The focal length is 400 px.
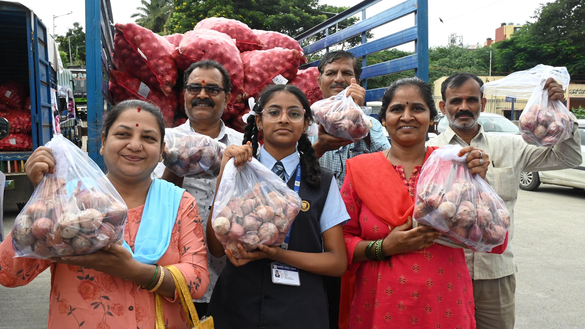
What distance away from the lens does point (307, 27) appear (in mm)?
21531

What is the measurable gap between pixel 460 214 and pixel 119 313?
1.30 meters

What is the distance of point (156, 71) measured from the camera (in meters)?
2.72

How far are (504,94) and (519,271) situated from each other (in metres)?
3.37

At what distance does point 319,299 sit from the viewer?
1671mm

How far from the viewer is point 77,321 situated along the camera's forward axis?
1381 millimetres

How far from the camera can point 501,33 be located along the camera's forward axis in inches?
2323

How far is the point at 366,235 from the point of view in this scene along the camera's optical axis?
73.6 inches

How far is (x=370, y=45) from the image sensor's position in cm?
345

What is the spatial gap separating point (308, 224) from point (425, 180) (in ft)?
1.69

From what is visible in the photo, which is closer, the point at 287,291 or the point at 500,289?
the point at 287,291

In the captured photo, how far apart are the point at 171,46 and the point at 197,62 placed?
64 centimetres

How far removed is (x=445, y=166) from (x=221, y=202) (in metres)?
0.93

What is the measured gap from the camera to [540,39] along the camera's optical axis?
34375 millimetres

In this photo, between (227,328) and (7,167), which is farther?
(7,167)

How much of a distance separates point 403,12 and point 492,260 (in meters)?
1.81

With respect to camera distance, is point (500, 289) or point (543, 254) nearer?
point (500, 289)

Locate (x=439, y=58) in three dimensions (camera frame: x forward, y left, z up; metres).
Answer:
(50.66, -18.48, 13.37)

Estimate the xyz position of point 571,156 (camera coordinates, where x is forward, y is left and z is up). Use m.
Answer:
(2.21, -1.53, 0.04)

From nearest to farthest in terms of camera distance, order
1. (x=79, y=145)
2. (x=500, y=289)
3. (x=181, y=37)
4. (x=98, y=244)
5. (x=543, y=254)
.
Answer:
(x=98, y=244), (x=500, y=289), (x=181, y=37), (x=543, y=254), (x=79, y=145)

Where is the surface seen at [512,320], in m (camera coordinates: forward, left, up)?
(2.17, -1.19, -0.84)

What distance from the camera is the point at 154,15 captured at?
35.7m

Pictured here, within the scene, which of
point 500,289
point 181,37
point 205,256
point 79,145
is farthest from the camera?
point 79,145
